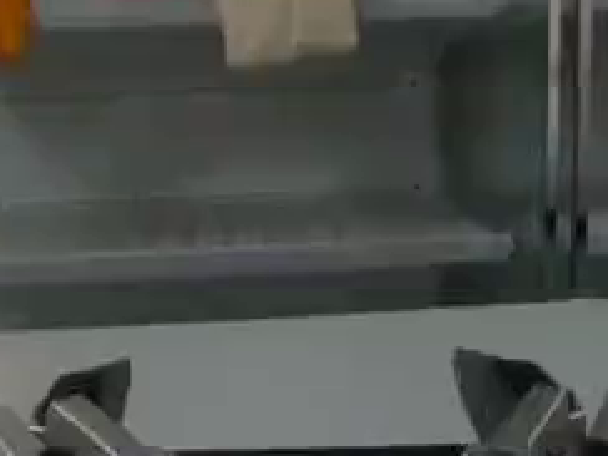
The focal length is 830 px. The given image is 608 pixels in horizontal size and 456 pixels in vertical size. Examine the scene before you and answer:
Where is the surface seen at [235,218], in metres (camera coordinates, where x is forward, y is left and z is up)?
(1.375, 0.115, 0.017)

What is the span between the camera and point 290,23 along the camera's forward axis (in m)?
1.147

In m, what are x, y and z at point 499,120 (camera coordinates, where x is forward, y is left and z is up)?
(1.304, -0.307, 0.169)

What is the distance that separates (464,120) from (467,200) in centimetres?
14.3

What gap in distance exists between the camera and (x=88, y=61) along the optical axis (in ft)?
4.860

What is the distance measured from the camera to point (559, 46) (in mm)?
1074

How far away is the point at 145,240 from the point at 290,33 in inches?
14.96

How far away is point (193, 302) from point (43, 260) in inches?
17.03

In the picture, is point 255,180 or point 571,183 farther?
point 255,180

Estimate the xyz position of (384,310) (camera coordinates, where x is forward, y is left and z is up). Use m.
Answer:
(1.592, -0.153, -0.156)

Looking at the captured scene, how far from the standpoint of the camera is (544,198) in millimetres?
1136

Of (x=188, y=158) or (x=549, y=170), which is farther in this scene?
(x=188, y=158)

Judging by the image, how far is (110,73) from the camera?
1.489 m

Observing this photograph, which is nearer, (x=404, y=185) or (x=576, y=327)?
(x=576, y=327)

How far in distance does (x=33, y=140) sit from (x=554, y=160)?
3.023 feet

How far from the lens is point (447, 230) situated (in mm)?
1289

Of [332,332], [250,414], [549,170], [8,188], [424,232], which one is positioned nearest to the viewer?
[250,414]

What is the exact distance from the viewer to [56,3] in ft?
3.749

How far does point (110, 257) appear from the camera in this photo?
117.1cm

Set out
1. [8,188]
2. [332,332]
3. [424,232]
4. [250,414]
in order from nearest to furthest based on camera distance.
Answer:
[250,414] → [332,332] → [424,232] → [8,188]

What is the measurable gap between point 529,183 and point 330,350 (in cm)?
67.4

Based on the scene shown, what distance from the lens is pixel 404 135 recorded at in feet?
5.128

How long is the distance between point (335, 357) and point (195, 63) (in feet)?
3.340
